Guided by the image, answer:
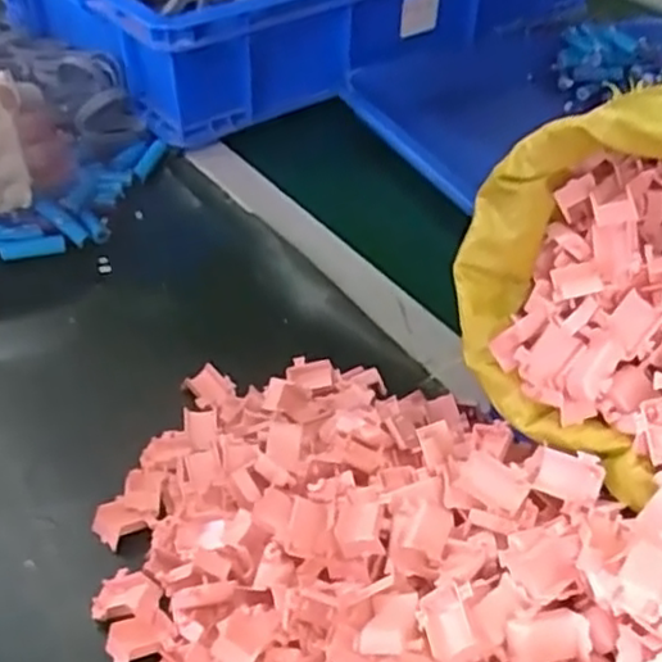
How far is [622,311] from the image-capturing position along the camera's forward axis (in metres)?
0.387

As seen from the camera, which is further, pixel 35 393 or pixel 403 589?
pixel 35 393

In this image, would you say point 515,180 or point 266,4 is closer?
point 515,180

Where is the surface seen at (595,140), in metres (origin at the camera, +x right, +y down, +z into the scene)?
(0.118, -0.083, 0.375)

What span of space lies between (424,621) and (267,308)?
31.3cm

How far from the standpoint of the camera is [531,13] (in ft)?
3.151

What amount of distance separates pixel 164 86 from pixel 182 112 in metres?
0.031

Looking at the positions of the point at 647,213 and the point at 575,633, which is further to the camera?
the point at 647,213

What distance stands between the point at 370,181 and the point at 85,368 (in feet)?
1.084

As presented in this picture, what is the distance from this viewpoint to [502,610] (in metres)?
0.348

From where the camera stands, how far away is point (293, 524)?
0.408m

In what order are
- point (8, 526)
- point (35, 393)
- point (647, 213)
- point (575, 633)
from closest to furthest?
1. point (575, 633)
2. point (647, 213)
3. point (8, 526)
4. point (35, 393)

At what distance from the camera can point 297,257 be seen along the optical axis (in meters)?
0.676

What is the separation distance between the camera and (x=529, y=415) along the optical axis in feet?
1.324

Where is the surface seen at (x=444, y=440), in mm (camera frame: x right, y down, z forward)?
(59, 58, 427)

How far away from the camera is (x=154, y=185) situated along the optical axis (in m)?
0.752

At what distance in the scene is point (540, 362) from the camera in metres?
0.394

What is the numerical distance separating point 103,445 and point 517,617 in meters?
0.283

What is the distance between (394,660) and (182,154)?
0.573 metres

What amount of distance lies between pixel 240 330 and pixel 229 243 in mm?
109

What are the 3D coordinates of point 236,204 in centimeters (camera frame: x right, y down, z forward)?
(-8.1, -10.6, 72.1)

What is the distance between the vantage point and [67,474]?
1.625 ft

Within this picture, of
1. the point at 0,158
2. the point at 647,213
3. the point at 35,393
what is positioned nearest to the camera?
the point at 647,213
